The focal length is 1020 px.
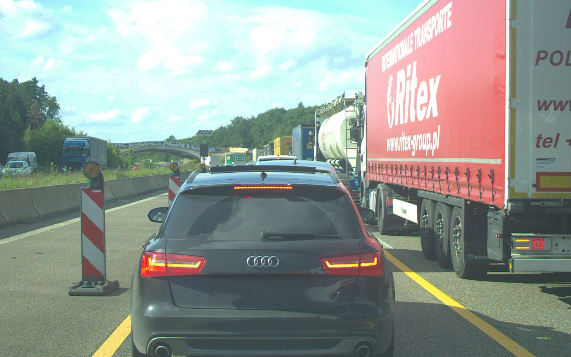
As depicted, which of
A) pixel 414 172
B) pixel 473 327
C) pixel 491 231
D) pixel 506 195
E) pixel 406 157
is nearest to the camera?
pixel 473 327

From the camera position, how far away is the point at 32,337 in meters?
8.84

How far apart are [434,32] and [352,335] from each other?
975 cm

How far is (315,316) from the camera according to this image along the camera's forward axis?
21.1ft

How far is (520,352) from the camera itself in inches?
326

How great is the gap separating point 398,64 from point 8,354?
42.8 feet

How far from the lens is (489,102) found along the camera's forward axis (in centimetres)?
1165

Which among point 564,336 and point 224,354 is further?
point 564,336

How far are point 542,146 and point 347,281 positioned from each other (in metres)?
4.48

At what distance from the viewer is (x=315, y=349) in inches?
251

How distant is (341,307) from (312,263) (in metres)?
0.33

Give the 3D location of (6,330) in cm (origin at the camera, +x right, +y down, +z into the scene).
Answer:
(-251, 140, 921)

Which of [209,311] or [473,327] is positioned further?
[473,327]

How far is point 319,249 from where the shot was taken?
643 centimetres

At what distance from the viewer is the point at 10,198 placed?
79.9 ft

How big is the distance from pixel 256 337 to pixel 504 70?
215 inches

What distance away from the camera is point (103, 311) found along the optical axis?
10.4 metres

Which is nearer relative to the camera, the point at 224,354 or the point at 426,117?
the point at 224,354

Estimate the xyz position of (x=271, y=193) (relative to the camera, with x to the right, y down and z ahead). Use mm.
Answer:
(-81, 124, 6939)

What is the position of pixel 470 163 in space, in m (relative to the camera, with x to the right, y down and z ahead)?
(2.33, -0.14, 12.75)

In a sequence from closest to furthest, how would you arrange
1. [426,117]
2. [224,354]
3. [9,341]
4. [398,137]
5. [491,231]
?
[224,354], [9,341], [491,231], [426,117], [398,137]

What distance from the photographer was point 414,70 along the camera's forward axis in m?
17.8

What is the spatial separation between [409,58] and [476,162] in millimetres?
5852
